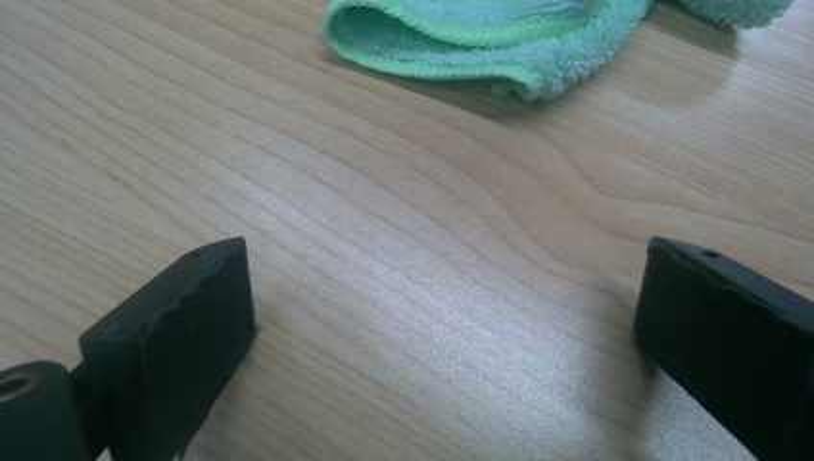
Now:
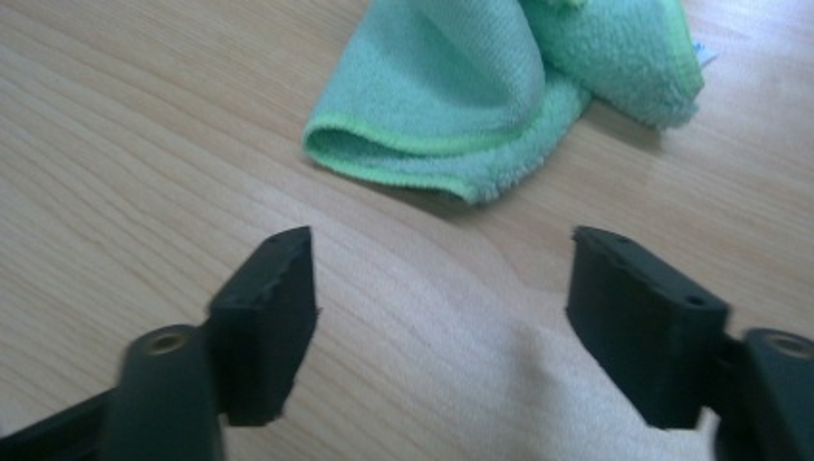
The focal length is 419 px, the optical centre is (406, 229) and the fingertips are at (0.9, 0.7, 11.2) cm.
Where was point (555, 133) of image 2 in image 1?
[626, 24]
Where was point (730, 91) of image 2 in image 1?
out of view
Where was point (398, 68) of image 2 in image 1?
out of view
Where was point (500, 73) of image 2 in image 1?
out of view
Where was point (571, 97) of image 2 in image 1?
out of view
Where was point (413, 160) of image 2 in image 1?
[457, 53]
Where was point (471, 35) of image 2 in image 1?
out of view
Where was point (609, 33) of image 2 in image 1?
out of view
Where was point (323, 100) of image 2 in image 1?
out of view
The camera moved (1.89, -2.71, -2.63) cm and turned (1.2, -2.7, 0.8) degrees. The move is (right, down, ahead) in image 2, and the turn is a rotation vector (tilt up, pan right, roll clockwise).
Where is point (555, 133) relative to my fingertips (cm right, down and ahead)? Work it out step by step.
Match in image 1: (626, 24)
Lens distortion: small
With the camera's turn undone = (626, 24) rotated by (-1.2, 2.7, -0.8) degrees = (647, 26)
Shift in y = 26 - 133 = -107 px
Pixels from centre = 26 - 229 = -203 px
Depth = (focal length * move down - pixels from centre * move ahead) / shift = (419 * (-2.71) - (-203) * (-2.63)) / (-107) = (-1135.49 - 533.89) / (-107) = -1669.38 / (-107) = 15.6 cm
Right of the camera = (x - centre x) * depth / focal length = (555 - 406) * 15.6 / 419 = 5.5 cm
Down from the camera = (y - centre y) * depth / focal length = (133 - 229) * 15.6 / 419 = -3.6 cm
Offset = (right, down, depth) - fingertips = (5.5, -3.6, 15.6) - (0.9, 0.7, 11.2) = (4.6, -4.3, 4.4) cm
Is that point where the fingertips would close? no
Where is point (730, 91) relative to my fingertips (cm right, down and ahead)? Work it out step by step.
Match in image 1: out of view, so can't triangulate
Depth ≈ 17.5 cm
Right of the camera ≈ 13.7 cm
Down from the camera ≈ -5.9 cm
Offset = (right, down, depth) - fingertips = (13.7, -5.9, 17.5) - (0.9, 0.7, 11.2) = (12.8, -6.6, 6.3) cm
Is that point where the fingertips would close? no
